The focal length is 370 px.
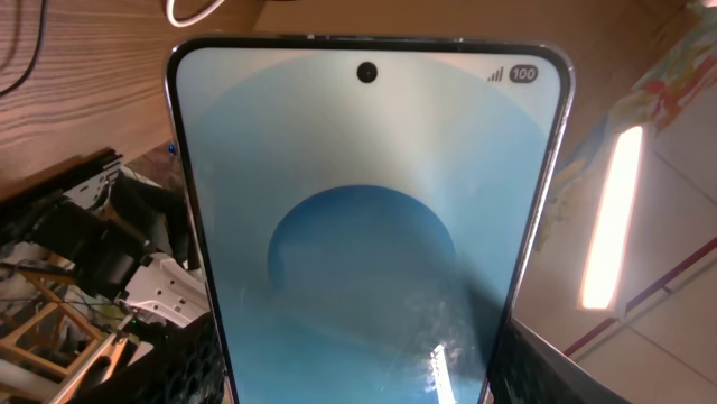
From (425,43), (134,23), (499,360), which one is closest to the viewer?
(425,43)

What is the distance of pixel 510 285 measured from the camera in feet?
0.259

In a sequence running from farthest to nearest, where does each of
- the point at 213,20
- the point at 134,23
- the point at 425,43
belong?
1. the point at 213,20
2. the point at 134,23
3. the point at 425,43

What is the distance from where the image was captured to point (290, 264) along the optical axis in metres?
0.077

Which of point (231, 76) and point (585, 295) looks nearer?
point (231, 76)

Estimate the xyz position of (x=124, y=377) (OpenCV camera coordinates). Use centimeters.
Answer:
(-4.0, 2.9, 6.1)

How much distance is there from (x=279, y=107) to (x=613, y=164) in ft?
8.651

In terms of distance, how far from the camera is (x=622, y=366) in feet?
7.467

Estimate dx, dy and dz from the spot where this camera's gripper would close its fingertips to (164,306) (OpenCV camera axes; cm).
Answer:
(-23.7, 9.2, 34.4)

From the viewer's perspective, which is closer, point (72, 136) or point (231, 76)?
point (231, 76)

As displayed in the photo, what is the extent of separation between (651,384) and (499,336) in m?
2.937

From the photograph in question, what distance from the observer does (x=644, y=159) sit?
2.334 m

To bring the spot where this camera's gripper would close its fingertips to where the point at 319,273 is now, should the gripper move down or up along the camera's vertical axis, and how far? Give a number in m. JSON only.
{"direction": "up", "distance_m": 0.019}

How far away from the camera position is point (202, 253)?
76mm

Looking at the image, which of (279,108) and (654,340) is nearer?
(279,108)

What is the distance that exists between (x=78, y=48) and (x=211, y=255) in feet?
1.417

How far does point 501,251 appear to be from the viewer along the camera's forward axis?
0.076 meters

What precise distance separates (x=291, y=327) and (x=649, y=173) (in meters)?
2.915

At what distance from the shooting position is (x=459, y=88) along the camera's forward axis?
0.063 metres

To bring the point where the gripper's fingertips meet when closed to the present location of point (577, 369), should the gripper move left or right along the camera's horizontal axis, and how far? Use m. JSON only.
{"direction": "right", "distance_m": 0.041}

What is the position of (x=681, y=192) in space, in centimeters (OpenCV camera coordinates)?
(197.4, -6.7, 220.0)

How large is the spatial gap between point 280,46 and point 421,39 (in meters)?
0.024

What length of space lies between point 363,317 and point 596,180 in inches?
112.65

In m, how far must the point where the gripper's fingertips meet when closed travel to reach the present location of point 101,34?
0.462

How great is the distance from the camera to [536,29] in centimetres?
76.7

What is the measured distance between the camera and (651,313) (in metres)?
2.222

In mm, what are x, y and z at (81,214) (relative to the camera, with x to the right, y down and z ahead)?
(-351, 15, 454)
